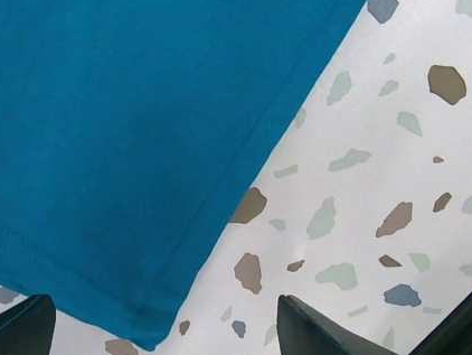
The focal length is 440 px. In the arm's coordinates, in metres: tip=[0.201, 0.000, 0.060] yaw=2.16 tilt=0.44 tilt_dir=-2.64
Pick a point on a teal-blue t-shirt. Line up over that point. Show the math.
Teal-blue t-shirt: at (58, 125)
Where the gripper would land: (163, 238)
Offset right in the picture ≈ -0.041 m
Offset up in the picture ≈ 0.050 m
Picture right, in the arm's axes = (cos(yaw), sin(yaw)) = (cos(2.16), sin(2.16)) = (-0.556, 0.831)
Picture up, in the arm's axes = (-sin(yaw), cos(yaw)) = (-0.831, -0.556)
Move = offset right × picture right + offset up × picture up = -0.041 × (-0.556, 0.831) + 0.050 × (-0.831, -0.556) = (-0.019, -0.062) m
Target = tip + move = (0.201, 0.000) + (-0.019, -0.062) = (0.182, -0.062) m
Length of the move = √((-0.019)² + (-0.062)²) = 0.065 m
Already lined up (within 0.02 m)? 0.065 ≥ 0.02, so no
